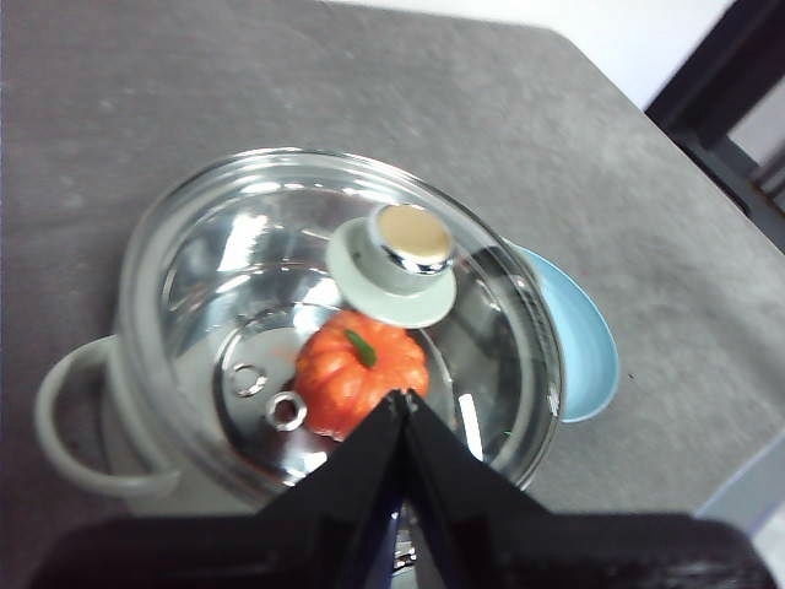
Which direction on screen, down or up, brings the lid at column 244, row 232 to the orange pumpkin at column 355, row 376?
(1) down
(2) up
(1) down
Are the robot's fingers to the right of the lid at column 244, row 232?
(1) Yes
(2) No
(1) Yes
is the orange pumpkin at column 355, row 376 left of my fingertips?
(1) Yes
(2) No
(1) Yes
